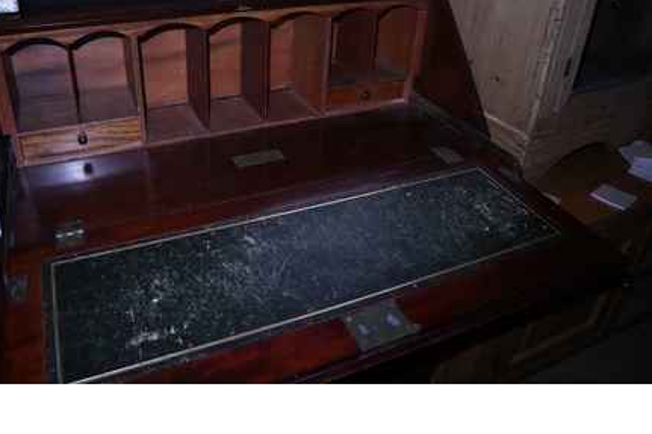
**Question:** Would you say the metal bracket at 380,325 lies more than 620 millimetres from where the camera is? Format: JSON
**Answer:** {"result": true}

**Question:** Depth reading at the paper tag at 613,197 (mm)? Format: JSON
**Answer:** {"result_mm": 1321}

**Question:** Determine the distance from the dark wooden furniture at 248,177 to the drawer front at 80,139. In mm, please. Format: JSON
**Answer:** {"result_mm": 271}

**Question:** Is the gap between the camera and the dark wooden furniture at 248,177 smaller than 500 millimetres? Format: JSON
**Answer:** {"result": false}

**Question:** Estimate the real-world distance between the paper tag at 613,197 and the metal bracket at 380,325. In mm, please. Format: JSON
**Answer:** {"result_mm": 733}

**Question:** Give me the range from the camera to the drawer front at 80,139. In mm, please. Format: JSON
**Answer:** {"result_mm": 1086}

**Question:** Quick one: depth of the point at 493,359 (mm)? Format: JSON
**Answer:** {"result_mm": 1283}

